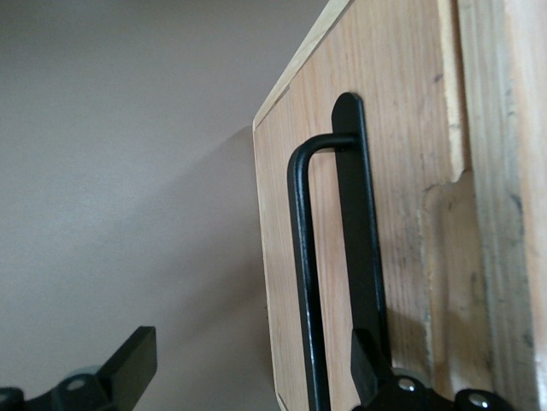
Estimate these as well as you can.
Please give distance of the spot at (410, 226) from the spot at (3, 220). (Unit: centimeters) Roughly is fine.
approximately 39 centimeters
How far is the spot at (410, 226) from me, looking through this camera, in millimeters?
approximately 129 millimeters
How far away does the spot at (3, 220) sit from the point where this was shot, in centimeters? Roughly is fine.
approximately 34 centimeters
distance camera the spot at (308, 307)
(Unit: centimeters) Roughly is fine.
approximately 15 centimeters
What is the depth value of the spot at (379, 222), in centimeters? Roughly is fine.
approximately 15 centimeters
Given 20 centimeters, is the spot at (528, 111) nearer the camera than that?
yes
